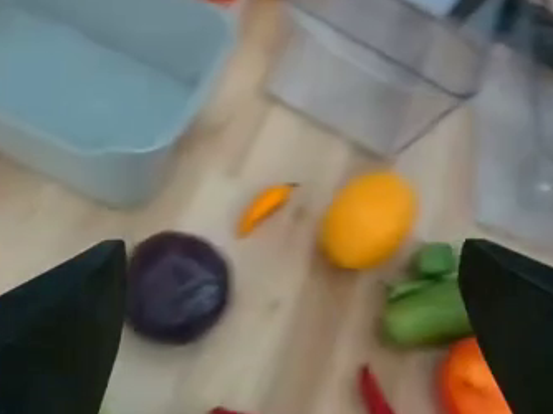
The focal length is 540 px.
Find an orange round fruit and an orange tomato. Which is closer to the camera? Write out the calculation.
Orange round fruit: at (366, 226), depth ~ 34.7 cm
Orange tomato: at (477, 409), depth ~ 30.4 cm
Comparison: 30.4 < 34.7
Closer to the camera: orange tomato
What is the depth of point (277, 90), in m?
0.45
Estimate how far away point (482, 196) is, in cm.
45.3
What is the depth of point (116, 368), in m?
0.31
